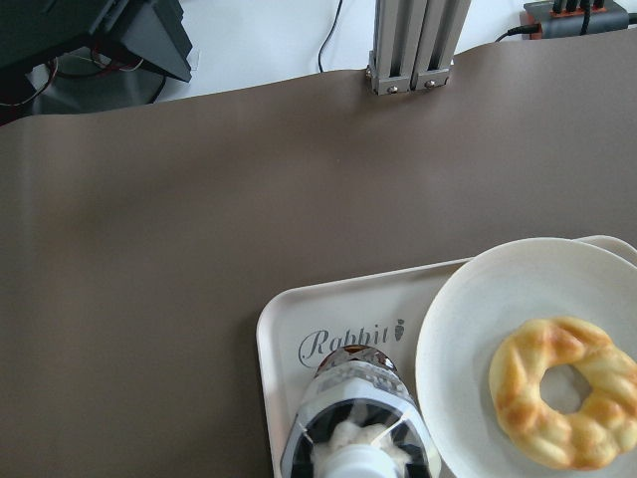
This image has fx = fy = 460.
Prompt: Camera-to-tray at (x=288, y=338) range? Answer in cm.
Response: 37.2 cm

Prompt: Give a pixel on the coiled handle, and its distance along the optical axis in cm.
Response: Not in view

